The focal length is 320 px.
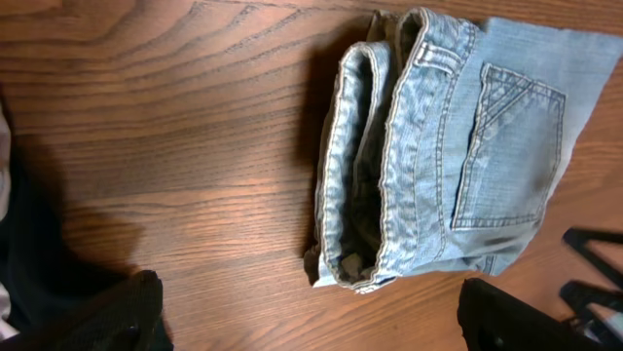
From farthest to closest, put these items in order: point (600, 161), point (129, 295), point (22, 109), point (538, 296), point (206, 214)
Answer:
point (538, 296) → point (600, 161) → point (206, 214) → point (22, 109) → point (129, 295)

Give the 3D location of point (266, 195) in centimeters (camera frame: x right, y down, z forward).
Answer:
(-3.7, 1.5, 25.5)

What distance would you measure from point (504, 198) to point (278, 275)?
0.706 feet

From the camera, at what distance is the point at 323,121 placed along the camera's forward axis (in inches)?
9.75

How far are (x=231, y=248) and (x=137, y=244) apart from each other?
70 millimetres

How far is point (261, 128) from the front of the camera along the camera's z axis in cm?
23.2

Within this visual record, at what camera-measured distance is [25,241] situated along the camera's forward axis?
0.193m

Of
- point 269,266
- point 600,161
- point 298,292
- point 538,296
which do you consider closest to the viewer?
point 269,266

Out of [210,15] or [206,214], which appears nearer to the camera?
[210,15]

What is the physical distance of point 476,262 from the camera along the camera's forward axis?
0.968 feet

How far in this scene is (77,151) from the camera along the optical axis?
0.638ft

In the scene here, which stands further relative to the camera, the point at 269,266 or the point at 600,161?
the point at 600,161

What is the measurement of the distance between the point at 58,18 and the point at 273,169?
0.505 feet

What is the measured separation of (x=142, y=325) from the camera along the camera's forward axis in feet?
0.281

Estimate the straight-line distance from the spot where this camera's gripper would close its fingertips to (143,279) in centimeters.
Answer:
4.7

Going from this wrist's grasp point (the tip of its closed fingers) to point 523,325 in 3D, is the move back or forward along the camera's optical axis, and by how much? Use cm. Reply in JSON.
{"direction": "back", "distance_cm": 2.8}

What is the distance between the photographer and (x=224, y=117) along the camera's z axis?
0.718ft

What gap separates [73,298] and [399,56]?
0.883 ft

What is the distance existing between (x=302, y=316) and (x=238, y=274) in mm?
96

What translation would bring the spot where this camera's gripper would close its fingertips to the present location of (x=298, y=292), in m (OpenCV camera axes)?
(-0.013, 0.082, 0.218)

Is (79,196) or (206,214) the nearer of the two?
(79,196)

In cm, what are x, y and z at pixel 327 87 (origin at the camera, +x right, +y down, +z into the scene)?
(1.1, -6.7, 23.8)

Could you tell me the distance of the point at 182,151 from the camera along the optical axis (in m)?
0.218

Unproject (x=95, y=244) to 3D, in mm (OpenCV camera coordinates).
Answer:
(-153, 48, 221)

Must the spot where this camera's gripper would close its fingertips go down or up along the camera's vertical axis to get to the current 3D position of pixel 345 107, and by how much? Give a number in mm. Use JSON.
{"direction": "up", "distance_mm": 77}

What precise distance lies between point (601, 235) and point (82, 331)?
32.9cm

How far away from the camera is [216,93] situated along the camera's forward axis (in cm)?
21.1
